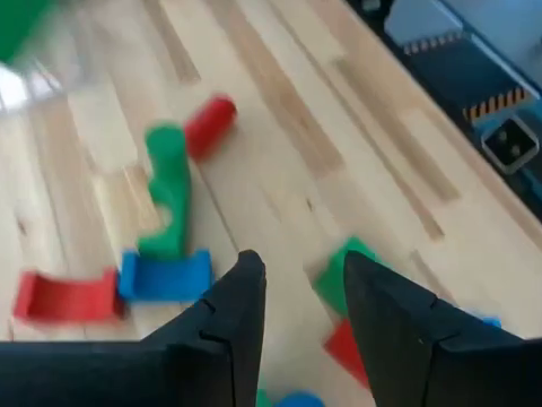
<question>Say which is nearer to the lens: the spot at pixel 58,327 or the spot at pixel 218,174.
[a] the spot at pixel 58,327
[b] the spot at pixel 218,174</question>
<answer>[a] the spot at pixel 58,327</answer>
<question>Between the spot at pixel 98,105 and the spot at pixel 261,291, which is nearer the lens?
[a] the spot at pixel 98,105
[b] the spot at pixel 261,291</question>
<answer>[b] the spot at pixel 261,291</answer>
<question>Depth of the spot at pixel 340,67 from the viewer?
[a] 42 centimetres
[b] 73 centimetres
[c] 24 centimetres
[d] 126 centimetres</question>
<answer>[a] 42 centimetres</answer>
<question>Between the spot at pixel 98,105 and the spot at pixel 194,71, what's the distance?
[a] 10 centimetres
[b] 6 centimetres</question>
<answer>[a] 10 centimetres</answer>
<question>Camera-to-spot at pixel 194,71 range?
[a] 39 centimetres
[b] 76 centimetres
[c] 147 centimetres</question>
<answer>[a] 39 centimetres</answer>
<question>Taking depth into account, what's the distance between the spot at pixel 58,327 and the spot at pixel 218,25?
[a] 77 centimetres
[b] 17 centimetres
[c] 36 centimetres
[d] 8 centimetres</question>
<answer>[c] 36 centimetres</answer>
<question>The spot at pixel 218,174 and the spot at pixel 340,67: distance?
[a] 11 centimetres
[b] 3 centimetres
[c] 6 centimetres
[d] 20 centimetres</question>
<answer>[d] 20 centimetres</answer>
